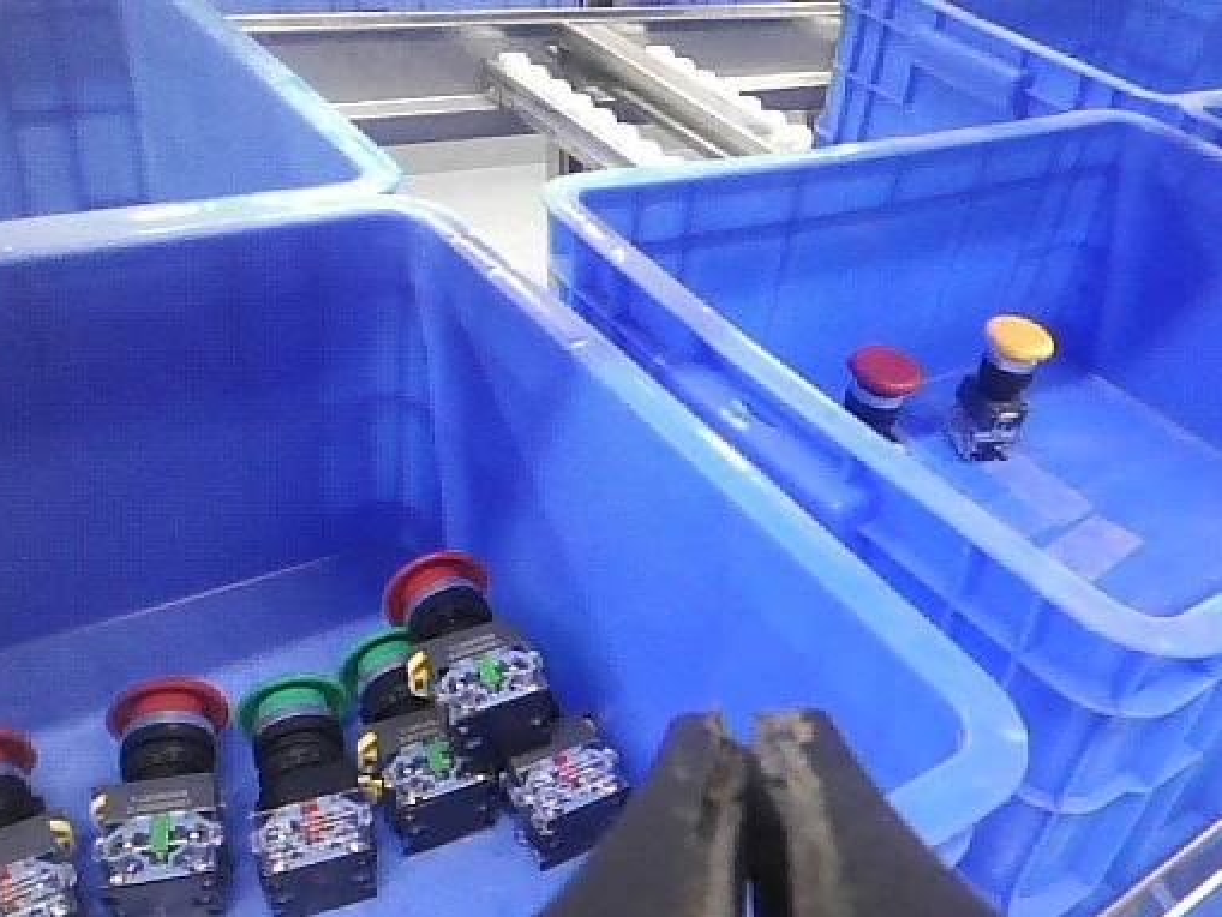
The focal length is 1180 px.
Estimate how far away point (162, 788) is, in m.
0.379
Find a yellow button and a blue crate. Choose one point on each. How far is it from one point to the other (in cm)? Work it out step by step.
Yellow button: at (1016, 337), depth ≈ 64.7 cm
Blue crate: at (1160, 630), depth ≈ 32.0 cm
Offset in the image plane ≈ 13.7 cm
Depth offset = 64.7 − 32.0 = 32.7 cm
Total distance = √(offset in the image plane² + depth offset²) = √(13.7² + 32.7²) = 35.5 cm
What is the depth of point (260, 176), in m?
0.555
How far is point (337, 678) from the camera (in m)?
0.430
